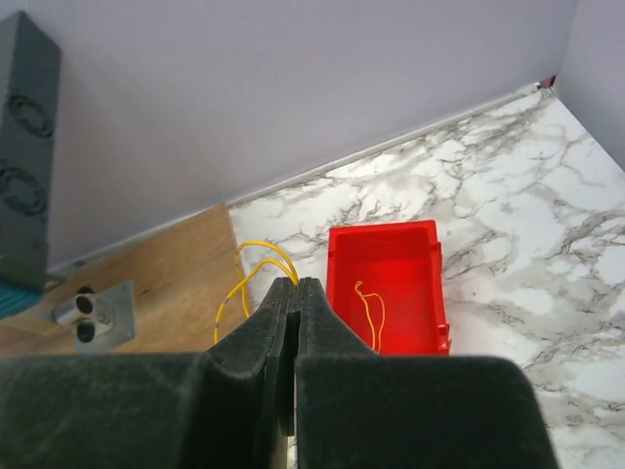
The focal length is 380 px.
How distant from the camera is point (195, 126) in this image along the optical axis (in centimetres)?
49.4

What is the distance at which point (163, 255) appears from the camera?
0.584m

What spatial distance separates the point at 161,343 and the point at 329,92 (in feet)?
1.317

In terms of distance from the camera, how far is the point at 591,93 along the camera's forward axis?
0.511m

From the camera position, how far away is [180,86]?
444 mm

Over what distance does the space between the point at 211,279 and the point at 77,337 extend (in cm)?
18.7

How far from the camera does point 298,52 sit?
1.455 feet

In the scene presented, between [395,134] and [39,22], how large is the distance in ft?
1.472

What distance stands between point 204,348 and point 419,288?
0.925ft

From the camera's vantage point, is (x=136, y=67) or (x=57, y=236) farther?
(x=57, y=236)

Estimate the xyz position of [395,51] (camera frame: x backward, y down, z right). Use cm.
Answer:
(-47.2, -22.9, 10.0)

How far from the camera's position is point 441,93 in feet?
1.786

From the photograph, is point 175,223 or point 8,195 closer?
point 8,195

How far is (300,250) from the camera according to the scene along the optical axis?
0.537 metres

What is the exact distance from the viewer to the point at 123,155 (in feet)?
1.654

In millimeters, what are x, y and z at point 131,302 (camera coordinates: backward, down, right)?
(-555, 96, -267)
